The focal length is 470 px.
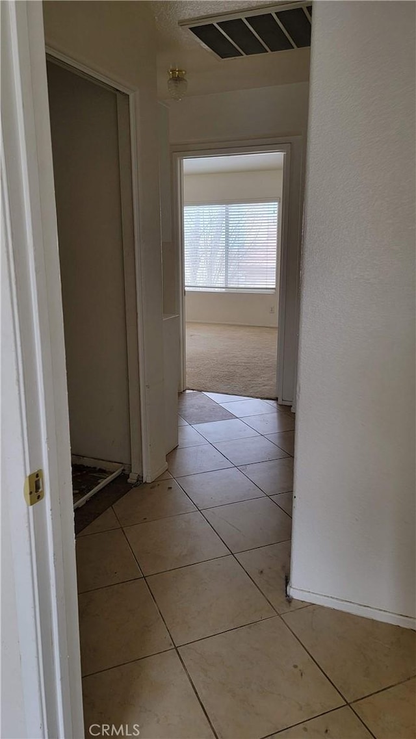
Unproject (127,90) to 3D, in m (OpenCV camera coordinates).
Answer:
(-0.38, -1.30, 2.19)

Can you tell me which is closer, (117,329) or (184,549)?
(184,549)

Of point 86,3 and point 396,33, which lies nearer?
point 396,33

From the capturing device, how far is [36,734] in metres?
0.93

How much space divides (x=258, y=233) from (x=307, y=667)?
22.9ft

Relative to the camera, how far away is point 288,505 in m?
2.44

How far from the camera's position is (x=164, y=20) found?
2.37 m

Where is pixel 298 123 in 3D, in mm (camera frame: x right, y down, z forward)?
(668, -1827, 3480)

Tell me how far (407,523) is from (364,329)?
68 centimetres

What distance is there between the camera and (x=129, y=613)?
67.5 inches

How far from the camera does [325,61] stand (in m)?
1.41

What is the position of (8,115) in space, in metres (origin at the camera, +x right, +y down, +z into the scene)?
(-0.30, -0.38, 0.71)

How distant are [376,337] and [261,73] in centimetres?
258

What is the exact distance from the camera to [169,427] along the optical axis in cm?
309

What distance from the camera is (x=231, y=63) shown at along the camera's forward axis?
3016mm

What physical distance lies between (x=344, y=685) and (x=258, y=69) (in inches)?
135

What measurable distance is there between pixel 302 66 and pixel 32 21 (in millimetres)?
2906

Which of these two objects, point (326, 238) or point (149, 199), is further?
point (149, 199)

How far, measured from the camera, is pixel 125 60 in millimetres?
2141

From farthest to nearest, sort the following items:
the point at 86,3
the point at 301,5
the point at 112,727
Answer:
1. the point at 301,5
2. the point at 86,3
3. the point at 112,727

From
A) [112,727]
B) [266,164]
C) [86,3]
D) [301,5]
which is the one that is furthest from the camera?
[266,164]

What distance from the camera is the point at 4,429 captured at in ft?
2.57

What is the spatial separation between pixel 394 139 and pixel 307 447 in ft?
3.35
